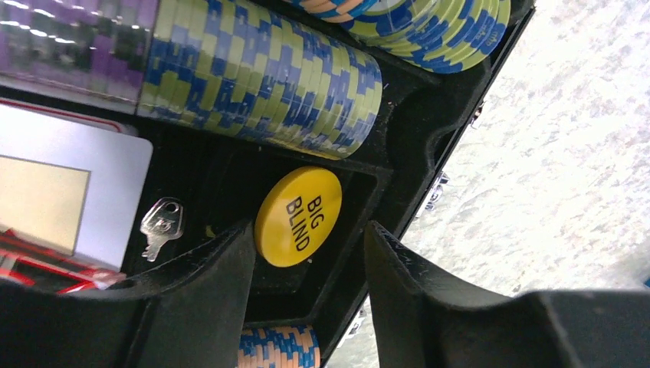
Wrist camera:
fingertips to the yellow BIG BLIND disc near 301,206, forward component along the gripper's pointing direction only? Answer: Around 0.2in.
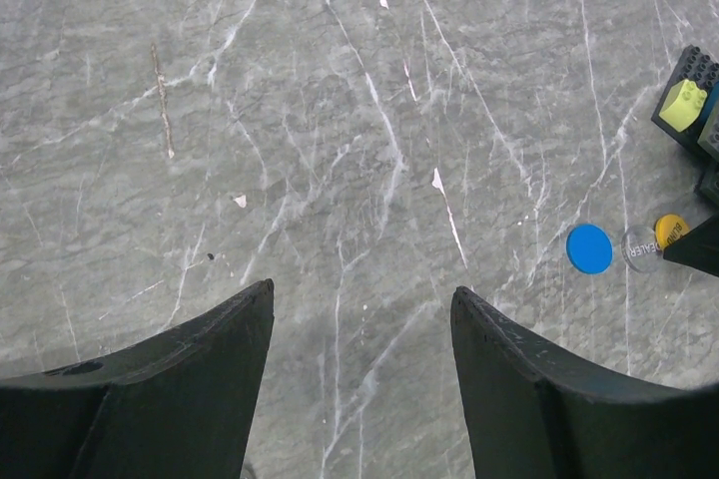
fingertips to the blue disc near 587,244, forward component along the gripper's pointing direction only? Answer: Around 7.5in.
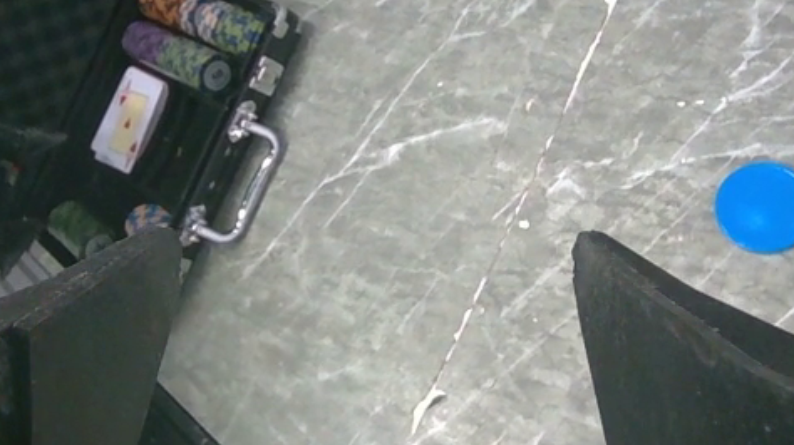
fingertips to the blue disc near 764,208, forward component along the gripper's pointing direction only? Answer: Around 5.8in.
